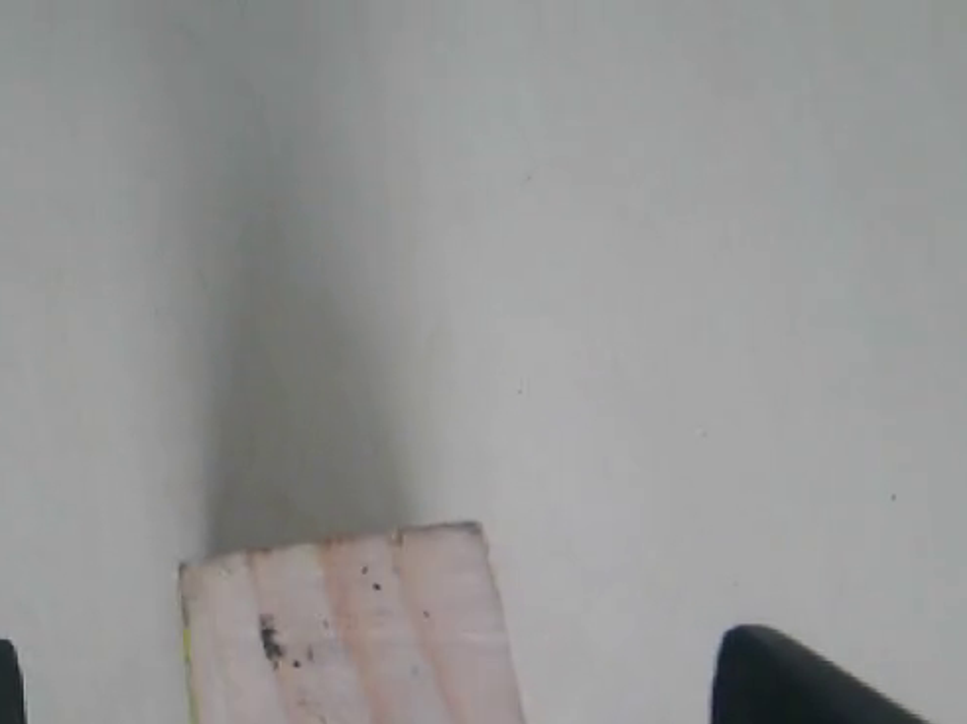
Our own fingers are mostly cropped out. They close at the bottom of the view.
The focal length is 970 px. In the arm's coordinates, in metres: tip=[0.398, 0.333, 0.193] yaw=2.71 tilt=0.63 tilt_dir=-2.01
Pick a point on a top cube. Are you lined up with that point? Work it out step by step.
Top cube: pixel (363, 707)
Where the gripper would land if lowered straight down: (362, 708)
Gap right in the image: about 0.000 m
Gap up in the image: about 0.000 m
Image right, in the arm's axes = (cos(yaw), sin(yaw)) = (cos(2.71), sin(2.71)) = (-0.908, 0.418)
Image up, in the arm's axes = (-sin(yaw), cos(yaw)) = (-0.418, -0.908)
Move = gap right * image right + gap up * image up = 0.000 * (-0.908, 0.418) + 0.000 * (-0.418, -0.908) = (0.000, 0.000) m
Target = tip + move = (0.398, 0.333) + (0.000, 0.000) = (0.398, 0.333) m
Length of the move = sqrt(0.000^2 + 0.000^2) = 0.000 m
Lined up (within 0.02 m)? 0.000 < 0.02, so yes
